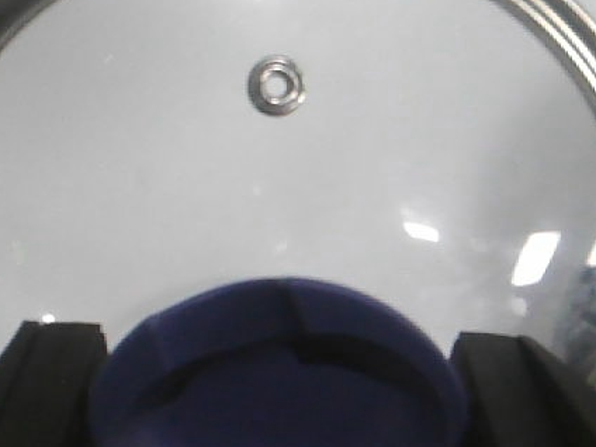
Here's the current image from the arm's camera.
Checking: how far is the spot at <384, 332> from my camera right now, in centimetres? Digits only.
9.6

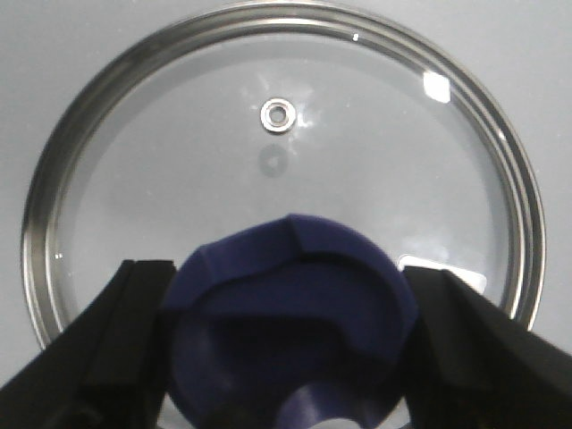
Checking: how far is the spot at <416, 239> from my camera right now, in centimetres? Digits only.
15.7

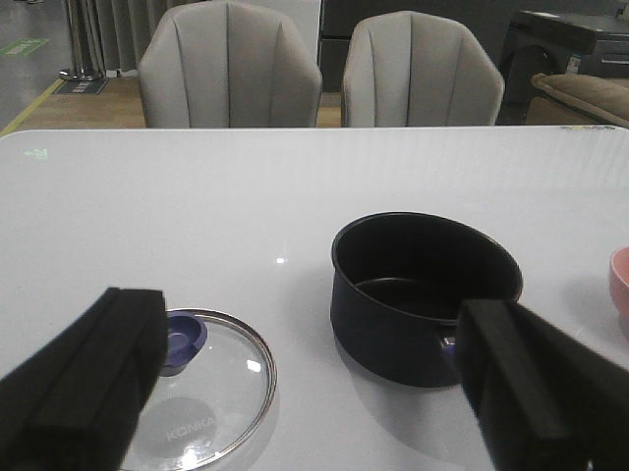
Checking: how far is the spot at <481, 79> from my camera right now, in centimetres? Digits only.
136.2

